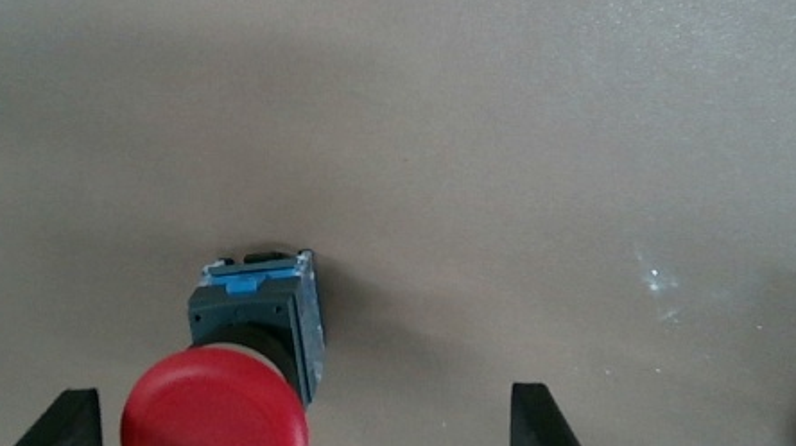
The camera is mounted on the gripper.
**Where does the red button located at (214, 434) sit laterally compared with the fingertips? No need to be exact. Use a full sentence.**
The TCP must translate sideways to align with the red button located at (214, 434), by 0.02 m to the left.

